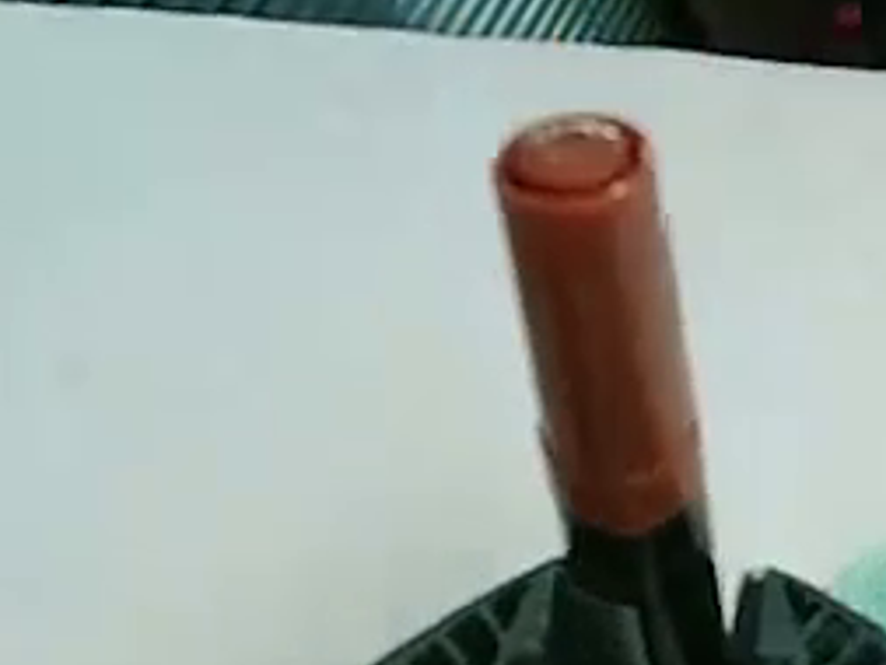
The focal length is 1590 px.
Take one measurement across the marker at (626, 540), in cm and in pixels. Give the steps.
Actual span ≈ 1.2 cm
Edges: (568, 550), (707, 528)
Span in pixels = √((707 − 568)² + (550 − 528)²) = 141 px
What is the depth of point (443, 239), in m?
0.485
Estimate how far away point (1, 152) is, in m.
0.557
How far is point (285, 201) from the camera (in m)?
0.512
